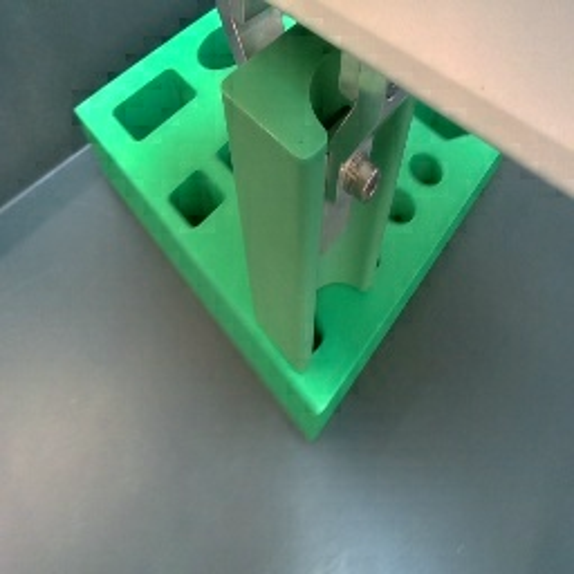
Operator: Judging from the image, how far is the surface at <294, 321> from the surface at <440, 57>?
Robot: approx. 10 centimetres
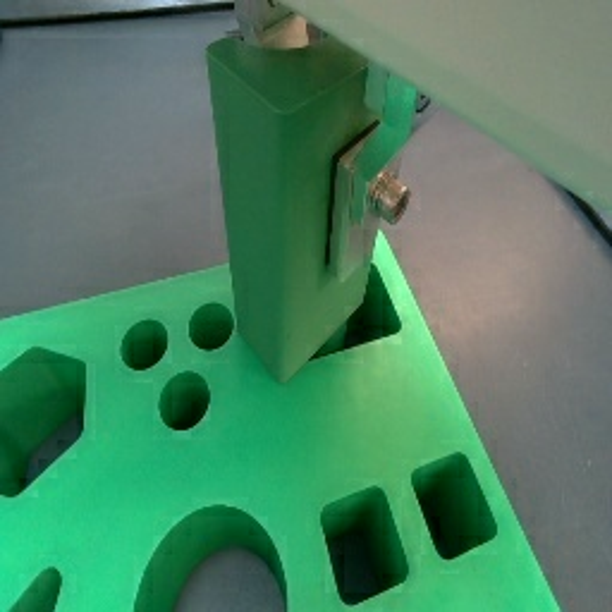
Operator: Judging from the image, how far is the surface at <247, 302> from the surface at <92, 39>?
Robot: approx. 42 centimetres
